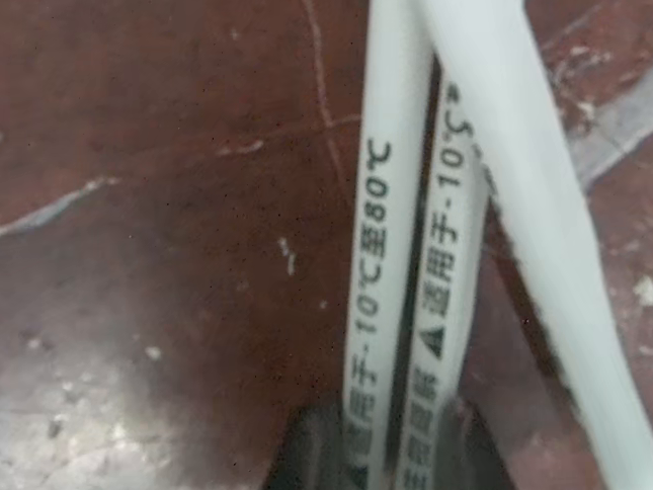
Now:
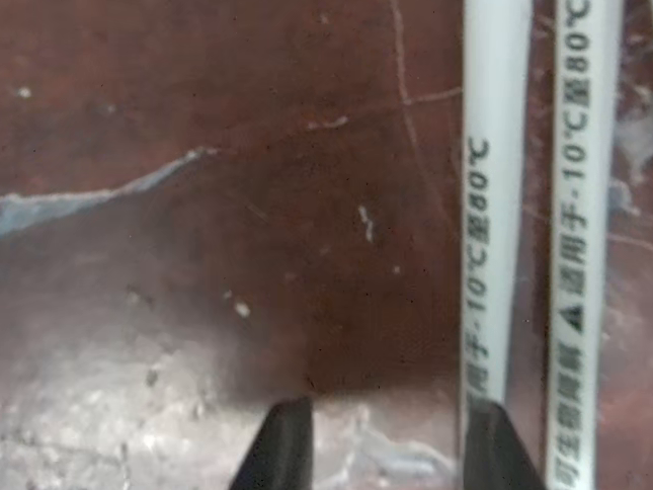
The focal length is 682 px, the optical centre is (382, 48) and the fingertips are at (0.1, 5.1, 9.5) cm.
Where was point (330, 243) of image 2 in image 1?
[248, 278]
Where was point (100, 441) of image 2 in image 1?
out of view
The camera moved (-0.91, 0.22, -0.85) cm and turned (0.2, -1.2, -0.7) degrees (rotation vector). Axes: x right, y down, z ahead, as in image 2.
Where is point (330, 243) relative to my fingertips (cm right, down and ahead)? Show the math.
In image 1: (248, 278)
Lens distortion: small
Corrected for the turn = (248, 278) rotated by (-0.2, 1.2, 0.7) degrees = (260, 278)
Parallax in x = 260 - 330 = -70 px
Pixels from centre = 260 - 382 = -122 px
Depth = (focal length * move right - pixels from centre * move ahead) / parallax = (682 * (-0.91) - (-122) * (-0.85)) / (-70) = (-620.62 - 103.7) / (-70) = -724.32 / (-70) = 10.3 cm
Right of the camera ≈ -0.8 cm
Down from the camera ≈ 2.8 cm
Offset = (right, down, depth) - fingertips = (-0.8, 2.8, 10.3) - (0.1, 5.1, 9.5) = (-0.9, -2.3, 0.8) cm
If I closed now, would that point be between the fingertips? no
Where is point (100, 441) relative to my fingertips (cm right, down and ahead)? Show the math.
In image 1: out of view, so can't triangulate
Depth by eye ≈ 10.4 cm
Right of the camera ≈ -4.3 cm
Down from the camera ≈ 5.6 cm
Offset = (right, down, depth) - fingertips = (-4.3, 5.6, 10.4) - (0.1, 5.1, 9.5) = (-4.4, 0.5, 0.9) cm
If I closed now, would that point be between the fingertips? maybe
